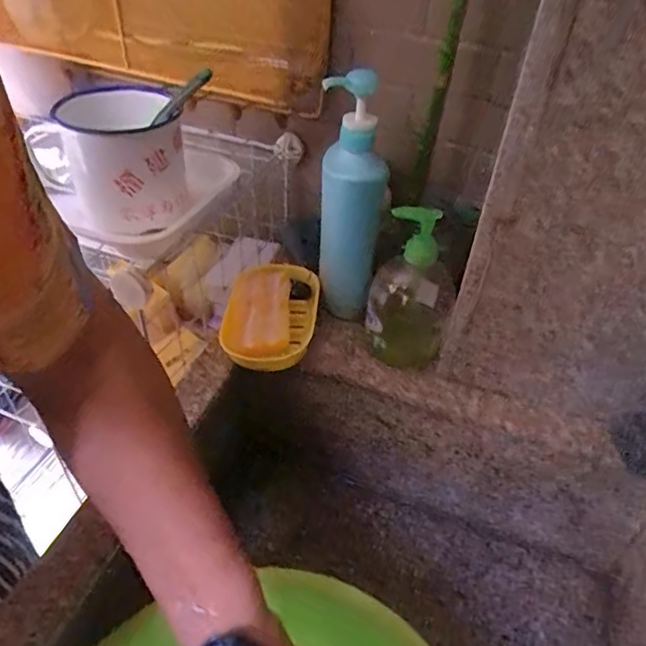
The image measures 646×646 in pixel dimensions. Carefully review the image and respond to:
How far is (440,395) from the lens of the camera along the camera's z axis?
529 mm

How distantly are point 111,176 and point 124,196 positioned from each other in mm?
19

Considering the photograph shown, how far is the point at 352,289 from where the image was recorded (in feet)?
1.960

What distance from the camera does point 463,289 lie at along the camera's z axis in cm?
50.7

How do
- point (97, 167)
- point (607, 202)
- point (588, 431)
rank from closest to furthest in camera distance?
1. point (607, 202)
2. point (97, 167)
3. point (588, 431)

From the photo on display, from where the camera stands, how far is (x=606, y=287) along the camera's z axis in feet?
1.429

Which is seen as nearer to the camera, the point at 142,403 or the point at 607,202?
the point at 142,403

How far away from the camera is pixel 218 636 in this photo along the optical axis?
32.5cm

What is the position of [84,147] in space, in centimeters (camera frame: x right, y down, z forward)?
(-19.7, -14.5, 43.7)

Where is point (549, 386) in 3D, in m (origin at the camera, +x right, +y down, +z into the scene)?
(0.220, 0.061, 0.511)

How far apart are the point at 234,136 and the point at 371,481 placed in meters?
0.473

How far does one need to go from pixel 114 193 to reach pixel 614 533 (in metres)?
0.621

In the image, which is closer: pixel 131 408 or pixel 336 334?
pixel 131 408

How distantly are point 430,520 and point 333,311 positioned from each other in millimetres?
301

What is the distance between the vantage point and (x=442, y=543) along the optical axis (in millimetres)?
654

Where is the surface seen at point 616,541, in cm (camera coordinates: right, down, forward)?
(32.8, 24.4, 58.9)

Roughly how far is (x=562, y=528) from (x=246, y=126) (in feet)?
2.035

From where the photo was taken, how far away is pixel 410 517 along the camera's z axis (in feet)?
2.209

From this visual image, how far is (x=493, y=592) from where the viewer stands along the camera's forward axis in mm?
618

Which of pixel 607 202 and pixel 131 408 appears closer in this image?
pixel 131 408

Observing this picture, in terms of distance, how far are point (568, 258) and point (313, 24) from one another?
0.353 metres

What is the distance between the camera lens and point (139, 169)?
1.475 ft

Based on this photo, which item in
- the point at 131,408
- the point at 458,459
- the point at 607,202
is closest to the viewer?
the point at 131,408
